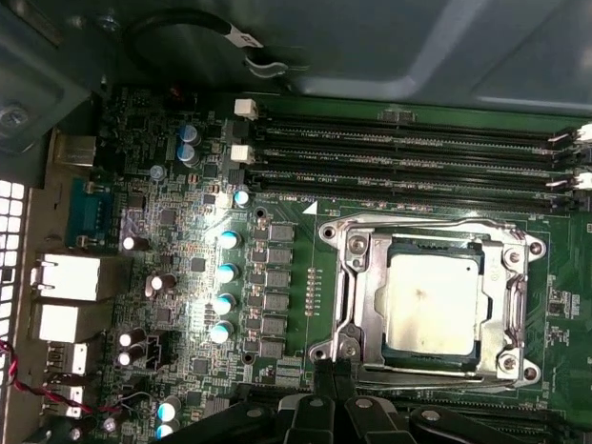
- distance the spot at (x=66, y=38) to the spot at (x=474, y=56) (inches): 5.3
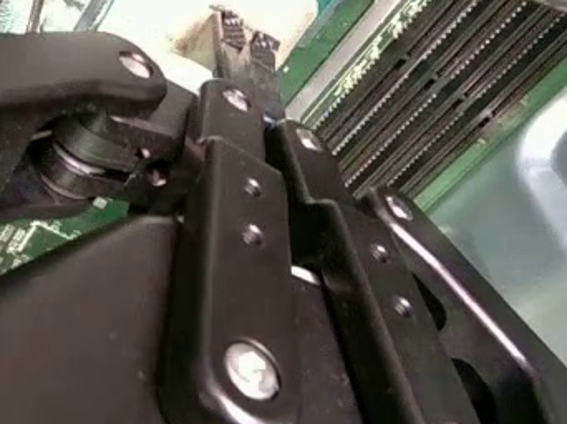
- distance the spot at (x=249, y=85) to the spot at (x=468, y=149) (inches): 3.1
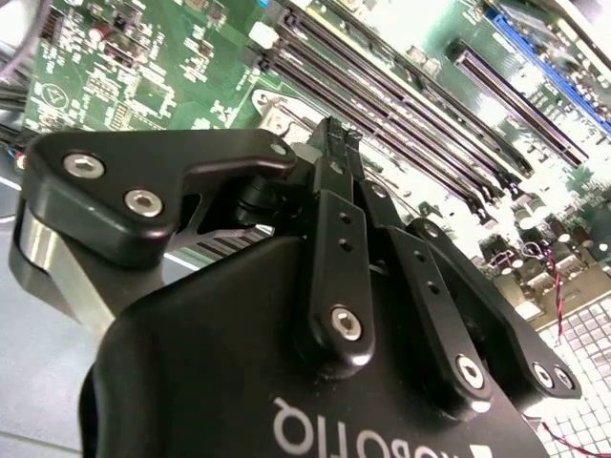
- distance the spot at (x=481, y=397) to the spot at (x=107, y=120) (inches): 7.8
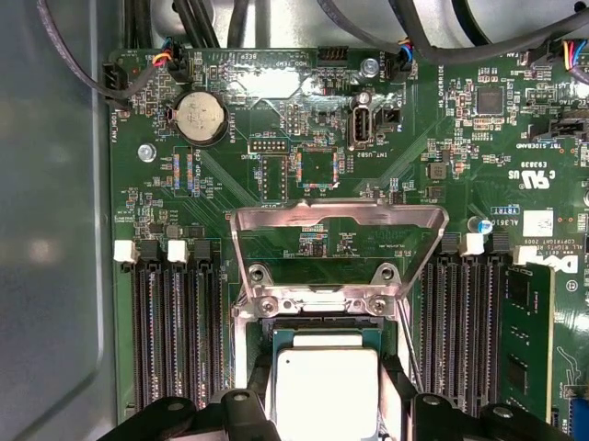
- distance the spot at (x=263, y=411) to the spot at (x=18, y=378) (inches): 2.9
